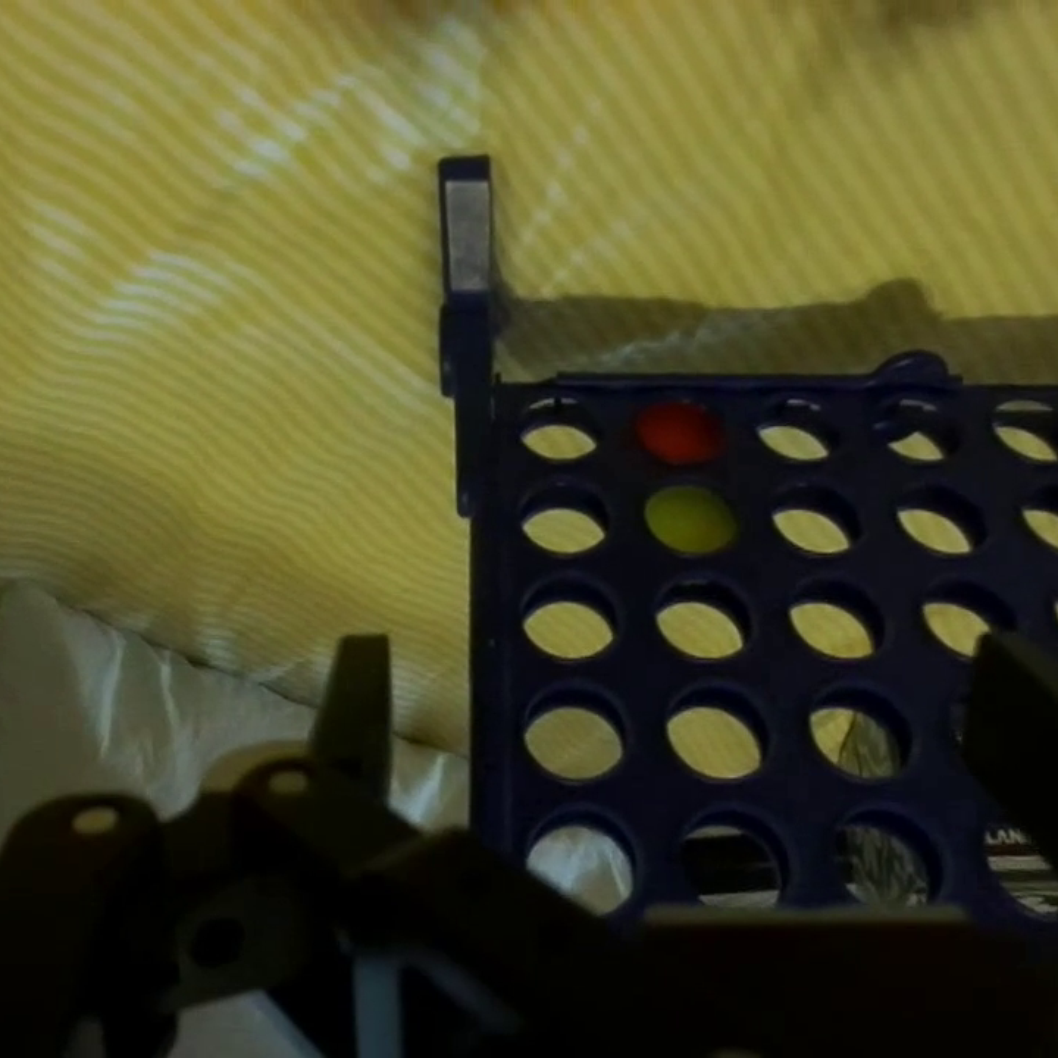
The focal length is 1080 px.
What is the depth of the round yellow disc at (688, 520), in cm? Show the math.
True span ≈ 2.4 cm
Opposite edges: (645, 520), (735, 520)
Span in pixels = 735 - 645 = 90 px
Depth = focal length × true span / span in pixels = 1080 × 2.4 / 90 = 28.8 cm
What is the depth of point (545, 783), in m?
0.249
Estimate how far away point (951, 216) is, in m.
0.313
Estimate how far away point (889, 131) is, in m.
0.291
